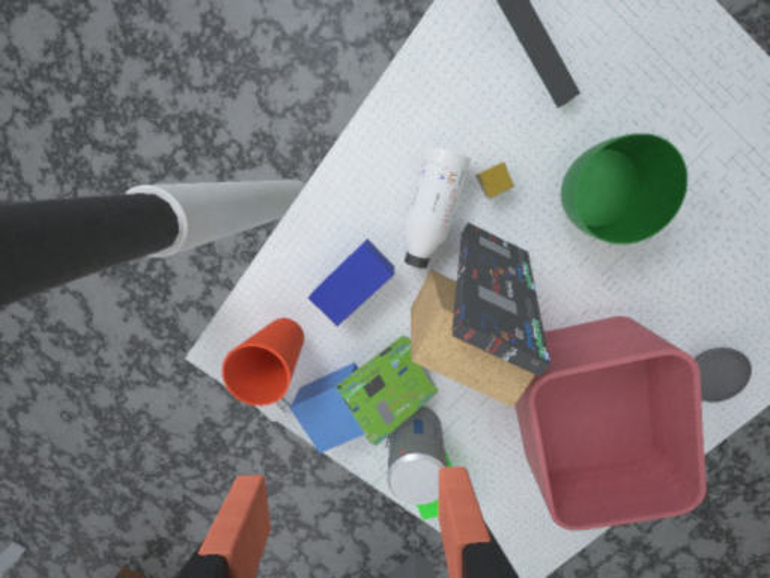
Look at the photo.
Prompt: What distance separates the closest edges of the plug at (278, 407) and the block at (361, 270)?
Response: 0.155 meters

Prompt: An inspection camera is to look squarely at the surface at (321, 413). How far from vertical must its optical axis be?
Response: 0 degrees

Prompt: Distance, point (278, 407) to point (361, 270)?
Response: 0.250 meters

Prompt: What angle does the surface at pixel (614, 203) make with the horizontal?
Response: 0 degrees

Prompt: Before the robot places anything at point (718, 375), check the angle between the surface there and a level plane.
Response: 0 degrees

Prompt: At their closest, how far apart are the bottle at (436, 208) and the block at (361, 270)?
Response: 0.017 meters

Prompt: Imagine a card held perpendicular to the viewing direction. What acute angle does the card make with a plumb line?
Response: 73 degrees

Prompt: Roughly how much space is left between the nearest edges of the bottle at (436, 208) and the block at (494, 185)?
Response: 0.014 meters

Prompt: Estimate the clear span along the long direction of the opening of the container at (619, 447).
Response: 0.212 meters

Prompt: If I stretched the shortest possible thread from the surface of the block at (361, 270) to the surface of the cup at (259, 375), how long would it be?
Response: 0.049 meters

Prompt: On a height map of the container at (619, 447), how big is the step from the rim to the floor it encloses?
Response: 0.094 meters

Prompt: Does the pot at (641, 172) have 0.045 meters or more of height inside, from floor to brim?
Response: yes

